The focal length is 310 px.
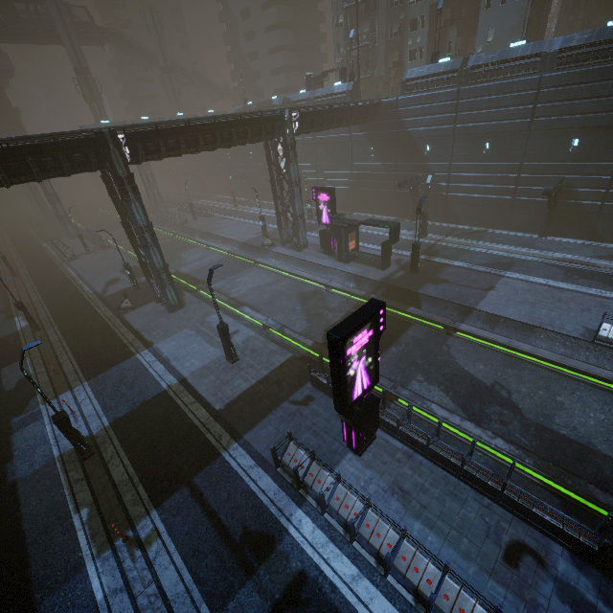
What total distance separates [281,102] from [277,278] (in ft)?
93.2

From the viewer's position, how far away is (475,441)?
1045 cm

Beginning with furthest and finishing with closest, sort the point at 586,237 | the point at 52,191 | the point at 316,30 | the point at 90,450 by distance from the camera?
the point at 316,30, the point at 52,191, the point at 586,237, the point at 90,450

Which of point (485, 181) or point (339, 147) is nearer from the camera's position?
point (485, 181)

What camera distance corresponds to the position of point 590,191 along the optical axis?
23719 millimetres

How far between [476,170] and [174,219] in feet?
132

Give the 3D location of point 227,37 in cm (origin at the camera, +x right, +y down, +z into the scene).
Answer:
(-1569, -5336, 6088)

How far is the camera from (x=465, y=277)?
2253 cm

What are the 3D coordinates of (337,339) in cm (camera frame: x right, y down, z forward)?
(86, 91, 848)

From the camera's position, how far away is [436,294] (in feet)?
68.9

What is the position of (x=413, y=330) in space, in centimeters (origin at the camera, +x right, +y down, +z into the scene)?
(686, 157, 1969)

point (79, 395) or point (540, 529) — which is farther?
point (79, 395)

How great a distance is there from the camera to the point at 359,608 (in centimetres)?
821

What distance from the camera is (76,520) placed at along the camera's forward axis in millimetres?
11031

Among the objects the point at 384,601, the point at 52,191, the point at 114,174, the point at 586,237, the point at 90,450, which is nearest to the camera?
the point at 384,601

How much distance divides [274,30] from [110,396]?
212 ft

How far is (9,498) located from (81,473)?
8.51 feet

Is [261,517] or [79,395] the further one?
[79,395]

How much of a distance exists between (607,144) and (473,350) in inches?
760

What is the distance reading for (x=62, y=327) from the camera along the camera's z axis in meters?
23.3

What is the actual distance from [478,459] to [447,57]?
109 feet

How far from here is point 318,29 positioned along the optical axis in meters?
58.8

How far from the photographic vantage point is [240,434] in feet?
43.7
